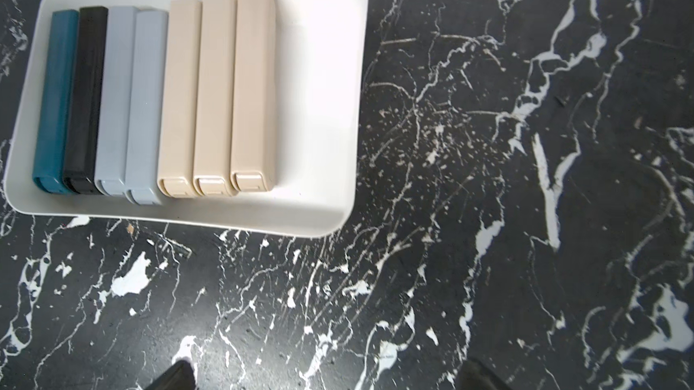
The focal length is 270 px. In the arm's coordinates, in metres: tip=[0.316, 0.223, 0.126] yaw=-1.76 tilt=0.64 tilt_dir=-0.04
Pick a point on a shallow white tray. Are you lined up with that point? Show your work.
Shallow white tray: pixel (321, 1)
Going straight down, the gripper lands at: (348, 315)
Error right in the picture ≈ -0.021 m
Error up in the picture ≈ 0.234 m
Picture right, in the arm's axes = (cos(yaw), sin(yaw)) = (cos(-1.76), sin(-1.76)) = (-0.188, -0.982)
Picture up, in the arm's axes = (-sin(yaw), cos(yaw)) = (0.982, -0.188)
Move = error right * picture right + error up * picture up = -0.021 * (-0.188, -0.982) + 0.234 * (0.982, -0.188) = (0.234, -0.023) m
Target = tip + move = (0.316, 0.223) + (0.234, -0.023) = (0.550, 0.200) m
Length of the move = sqrt(0.234^2 + (-0.023)^2) = 0.235 m
Lined up (within 0.02 m)? 0.235 >= 0.02, so no
